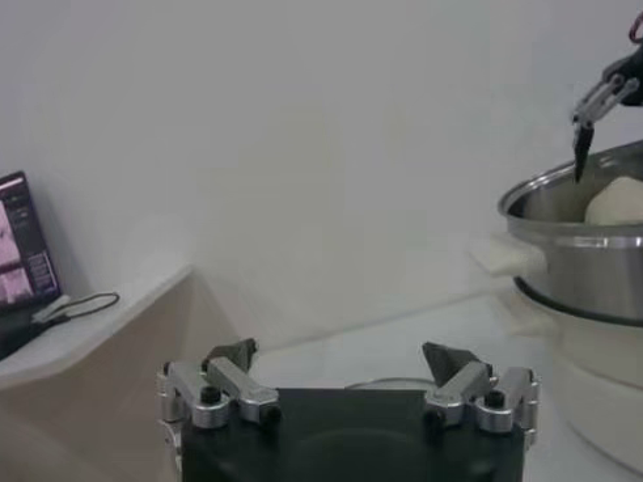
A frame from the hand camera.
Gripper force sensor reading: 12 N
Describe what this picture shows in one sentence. An open robot gripper faces a white wall and a pale surface, with a metal-topped pot on the right holding something whitish and a lit screen on a ledge at the left.
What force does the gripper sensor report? 12 N
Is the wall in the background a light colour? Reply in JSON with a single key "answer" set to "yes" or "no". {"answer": "yes"}
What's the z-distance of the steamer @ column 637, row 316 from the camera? 28.5 cm.
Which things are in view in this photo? A robot gripper, part of another robot arm, a pot with a pale item inside, a lit screen, a dark cable, a ledge and a white wall.
